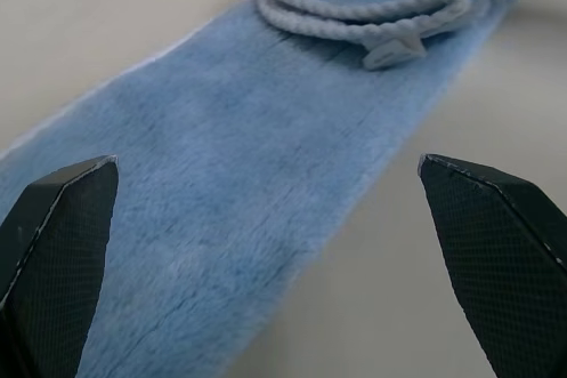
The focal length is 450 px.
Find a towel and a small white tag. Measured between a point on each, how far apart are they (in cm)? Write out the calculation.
Towel: pixel (249, 136), depth ≈ 16.9 cm
Small white tag: pixel (396, 50), depth ≈ 20.1 cm
Gap in the image plane ≈ 7.7 cm
Depth gap = 20.1 − 16.9 = 3.2 cm
Distance = √(gap in the image plane² + depth gap²) = √(7.7² + 3.2²) = 8.3 cm
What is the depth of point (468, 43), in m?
0.215
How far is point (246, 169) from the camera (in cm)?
15.7
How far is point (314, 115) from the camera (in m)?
0.180
